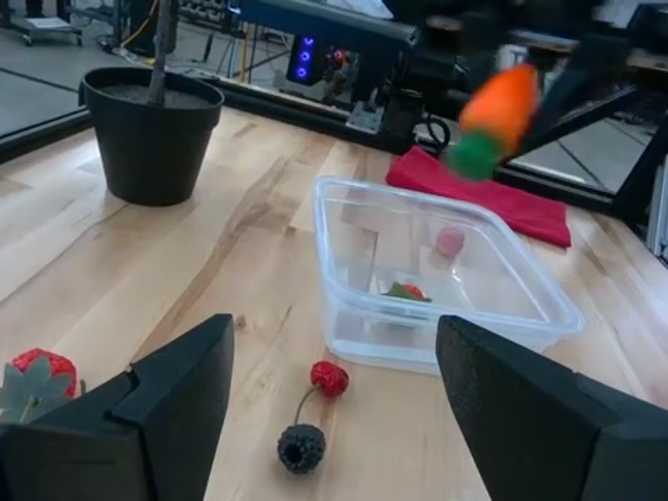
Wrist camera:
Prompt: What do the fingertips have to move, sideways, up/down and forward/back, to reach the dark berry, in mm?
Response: 9mm to the left, 112mm down, 84mm forward

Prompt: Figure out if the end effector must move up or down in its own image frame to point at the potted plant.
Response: Up

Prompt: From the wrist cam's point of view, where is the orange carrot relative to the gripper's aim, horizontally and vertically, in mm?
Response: 106mm to the right, 45mm up

